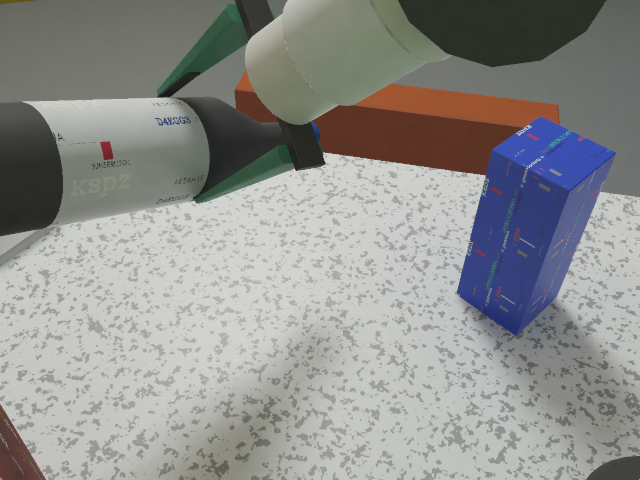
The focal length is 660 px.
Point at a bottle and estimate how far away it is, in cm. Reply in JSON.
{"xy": [118, 156], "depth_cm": 39.8}
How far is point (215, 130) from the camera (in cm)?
46.0
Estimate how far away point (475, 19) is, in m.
0.280
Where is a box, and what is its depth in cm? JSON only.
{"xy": [531, 221], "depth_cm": 53.2}
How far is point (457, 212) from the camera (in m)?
0.739
